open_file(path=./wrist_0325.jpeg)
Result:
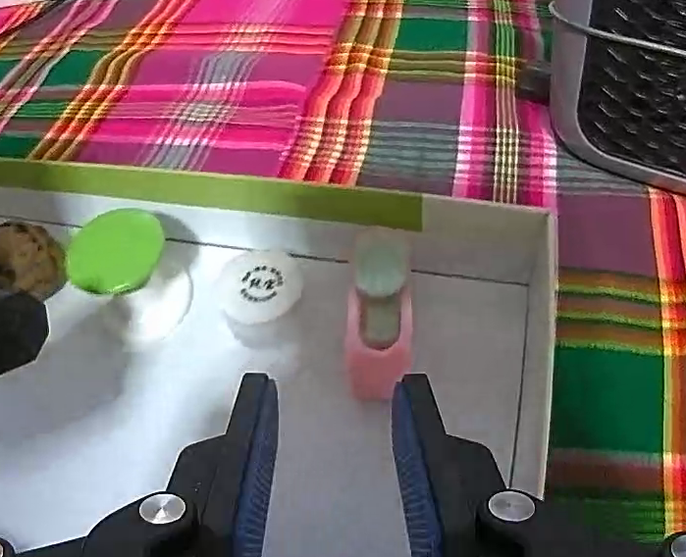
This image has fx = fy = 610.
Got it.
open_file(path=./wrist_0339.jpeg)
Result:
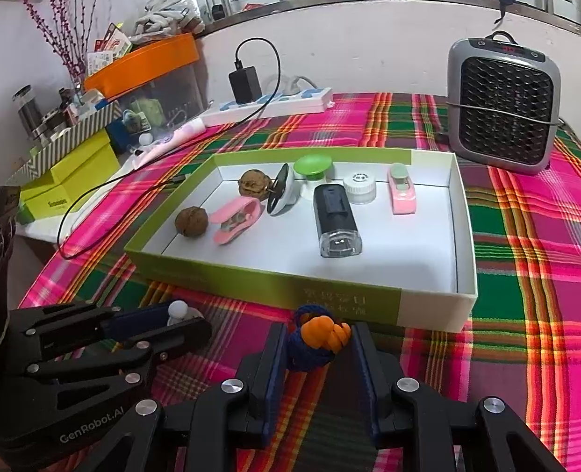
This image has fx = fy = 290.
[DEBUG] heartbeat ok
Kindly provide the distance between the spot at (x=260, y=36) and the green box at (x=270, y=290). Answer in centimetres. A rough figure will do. Approximately 61 centimetres.
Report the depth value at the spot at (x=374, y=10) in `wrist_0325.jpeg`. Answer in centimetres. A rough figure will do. Approximately 31 centimetres.
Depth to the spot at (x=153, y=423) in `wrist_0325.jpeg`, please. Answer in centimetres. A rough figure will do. Approximately 17 centimetres.
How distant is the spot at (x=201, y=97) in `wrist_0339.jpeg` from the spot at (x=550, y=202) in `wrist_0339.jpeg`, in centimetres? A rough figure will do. Approximately 76 centimetres.
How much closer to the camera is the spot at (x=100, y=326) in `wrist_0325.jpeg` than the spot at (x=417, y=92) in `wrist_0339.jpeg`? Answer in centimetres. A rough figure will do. 30 centimetres.
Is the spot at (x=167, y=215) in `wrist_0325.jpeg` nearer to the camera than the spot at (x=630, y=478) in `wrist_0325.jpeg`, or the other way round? The spot at (x=630, y=478) in `wrist_0325.jpeg`.
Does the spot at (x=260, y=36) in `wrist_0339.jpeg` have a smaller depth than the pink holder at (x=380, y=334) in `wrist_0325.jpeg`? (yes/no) No.
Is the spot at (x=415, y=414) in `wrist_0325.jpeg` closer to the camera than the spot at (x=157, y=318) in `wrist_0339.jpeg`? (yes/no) Yes.
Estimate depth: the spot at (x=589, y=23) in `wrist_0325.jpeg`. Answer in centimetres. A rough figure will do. Approximately 17 centimetres.
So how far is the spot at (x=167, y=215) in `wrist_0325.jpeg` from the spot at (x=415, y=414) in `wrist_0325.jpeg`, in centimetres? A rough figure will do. Approximately 13 centimetres.
